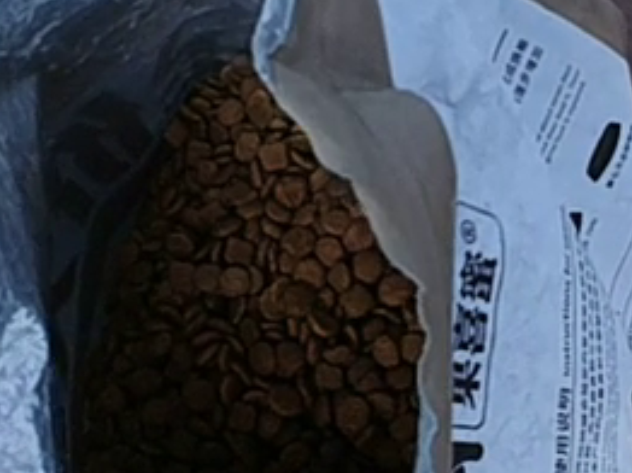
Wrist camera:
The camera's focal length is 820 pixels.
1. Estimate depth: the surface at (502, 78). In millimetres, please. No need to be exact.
about 185 mm
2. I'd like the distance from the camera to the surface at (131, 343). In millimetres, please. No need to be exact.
about 218 mm
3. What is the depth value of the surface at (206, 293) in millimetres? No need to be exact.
about 219 mm
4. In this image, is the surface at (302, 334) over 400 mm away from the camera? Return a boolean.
false
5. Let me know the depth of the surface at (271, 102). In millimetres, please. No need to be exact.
about 233 mm
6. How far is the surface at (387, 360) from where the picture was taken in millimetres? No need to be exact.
about 202 mm
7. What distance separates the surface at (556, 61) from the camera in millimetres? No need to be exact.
about 205 mm
